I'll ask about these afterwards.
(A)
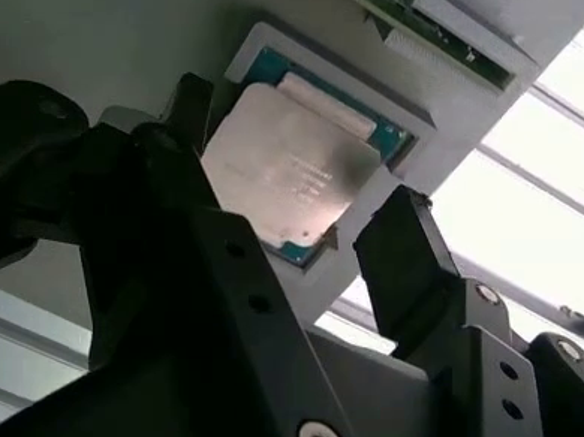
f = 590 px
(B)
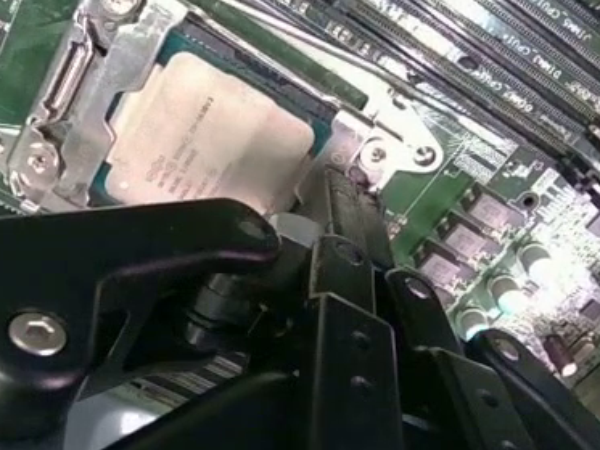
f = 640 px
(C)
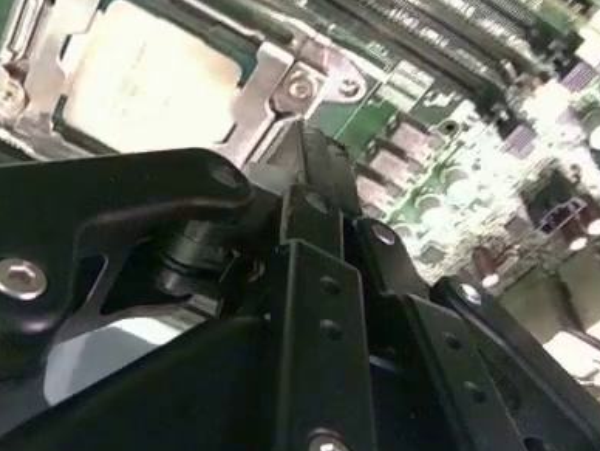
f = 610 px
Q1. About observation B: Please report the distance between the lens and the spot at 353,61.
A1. Roughly 152 millimetres

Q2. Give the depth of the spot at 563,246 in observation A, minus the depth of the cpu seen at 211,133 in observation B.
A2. 52 millimetres

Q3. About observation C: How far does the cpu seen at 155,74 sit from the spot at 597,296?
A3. Roughly 147 millimetres

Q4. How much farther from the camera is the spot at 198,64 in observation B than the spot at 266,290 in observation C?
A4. 50 millimetres

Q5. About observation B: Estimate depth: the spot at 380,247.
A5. Roughly 142 millimetres

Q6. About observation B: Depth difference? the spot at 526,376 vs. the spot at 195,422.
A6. Roughly 37 millimetres

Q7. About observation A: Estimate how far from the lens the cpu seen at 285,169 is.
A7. Roughly 164 millimetres

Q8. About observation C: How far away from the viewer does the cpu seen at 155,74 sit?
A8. Roughly 162 millimetres

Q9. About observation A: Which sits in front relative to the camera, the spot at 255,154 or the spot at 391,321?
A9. The spot at 391,321

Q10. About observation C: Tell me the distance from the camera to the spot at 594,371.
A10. Roughly 199 millimetres

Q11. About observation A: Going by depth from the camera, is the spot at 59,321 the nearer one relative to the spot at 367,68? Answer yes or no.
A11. No

